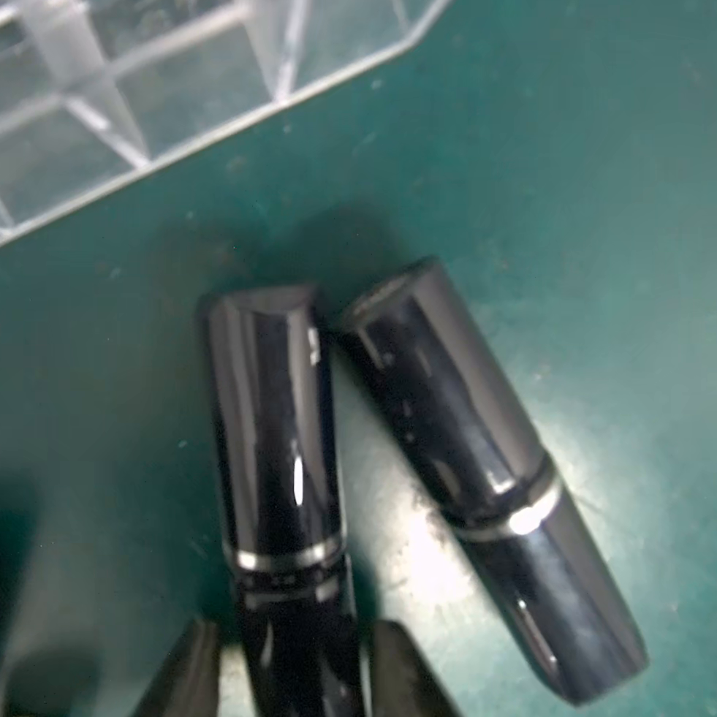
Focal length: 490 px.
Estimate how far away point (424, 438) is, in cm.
7.6
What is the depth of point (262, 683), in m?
0.079
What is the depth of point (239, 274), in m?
0.084
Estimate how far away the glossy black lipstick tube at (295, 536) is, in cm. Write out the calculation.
Actual size ≈ 1.9 cm
Endpoints: (223, 545), (343, 531)
Size in the image = √((343 - 223)² + (545 - 531)²) = 121 px
Depth = focal length · actual size / size in the image = 490 · 1.9 / 121 = 7.7 cm
